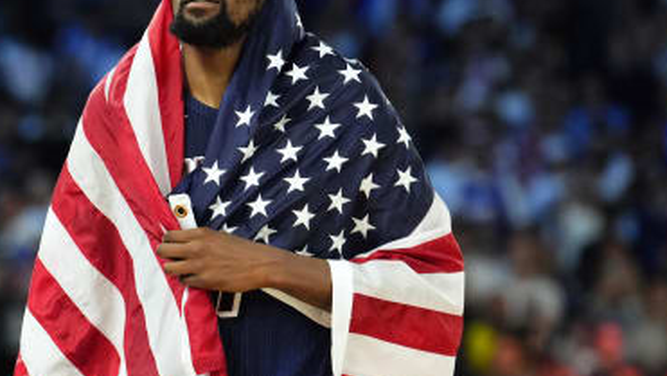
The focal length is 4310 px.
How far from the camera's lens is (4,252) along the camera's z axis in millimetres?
27129

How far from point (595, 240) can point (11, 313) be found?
5.37 meters

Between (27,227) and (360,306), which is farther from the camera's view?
(27,227)

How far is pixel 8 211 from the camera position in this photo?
27.9 m

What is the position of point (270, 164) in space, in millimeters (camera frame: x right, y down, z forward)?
(-123, -46, 8445)

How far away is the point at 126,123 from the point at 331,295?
0.70 metres

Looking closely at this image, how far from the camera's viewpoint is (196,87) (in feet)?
29.0

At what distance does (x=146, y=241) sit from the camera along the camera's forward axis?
8.54 m

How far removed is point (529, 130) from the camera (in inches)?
1257

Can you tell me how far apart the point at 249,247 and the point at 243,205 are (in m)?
0.28

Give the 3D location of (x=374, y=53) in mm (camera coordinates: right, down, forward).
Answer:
(322, -1052, 33619)

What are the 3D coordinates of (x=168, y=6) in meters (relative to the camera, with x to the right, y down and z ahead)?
(-0.34, -0.38, 8.90)

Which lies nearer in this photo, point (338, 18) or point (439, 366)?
point (439, 366)

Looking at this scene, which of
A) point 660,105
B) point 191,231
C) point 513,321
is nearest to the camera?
point 191,231

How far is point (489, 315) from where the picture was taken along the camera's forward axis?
27259 millimetres

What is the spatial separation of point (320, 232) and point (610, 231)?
21875mm

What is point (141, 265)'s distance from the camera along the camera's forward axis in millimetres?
8547

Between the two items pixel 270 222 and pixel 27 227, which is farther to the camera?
pixel 27 227

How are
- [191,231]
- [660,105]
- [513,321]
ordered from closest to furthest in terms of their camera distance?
1. [191,231]
2. [513,321]
3. [660,105]

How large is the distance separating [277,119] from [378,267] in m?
0.38

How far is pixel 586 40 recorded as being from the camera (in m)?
36.1

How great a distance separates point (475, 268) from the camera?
93.9ft

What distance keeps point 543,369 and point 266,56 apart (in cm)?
1658
